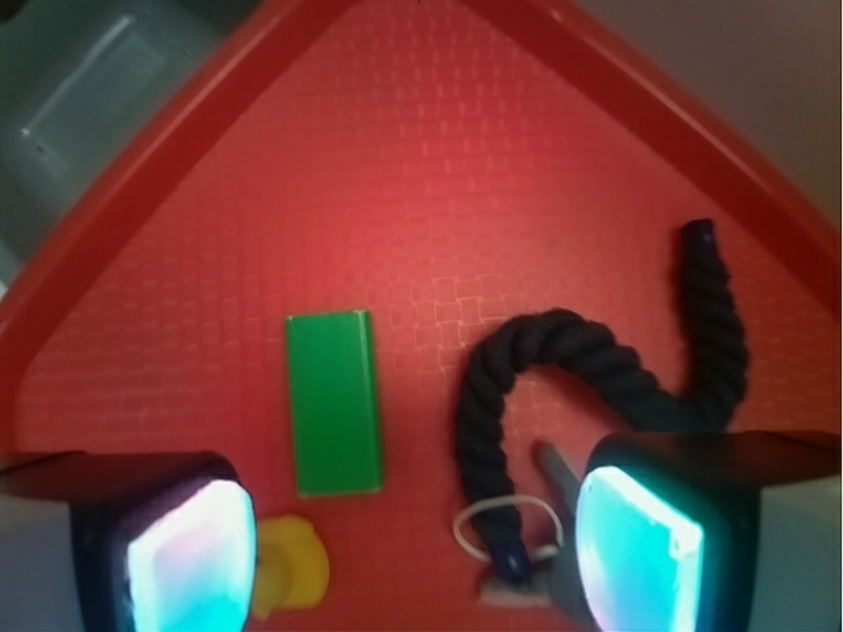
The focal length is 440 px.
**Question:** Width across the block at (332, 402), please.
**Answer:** Around 31 millimeters.

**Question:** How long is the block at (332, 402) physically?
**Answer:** Around 62 millimeters.

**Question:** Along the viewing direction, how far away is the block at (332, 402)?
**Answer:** Around 151 millimeters.

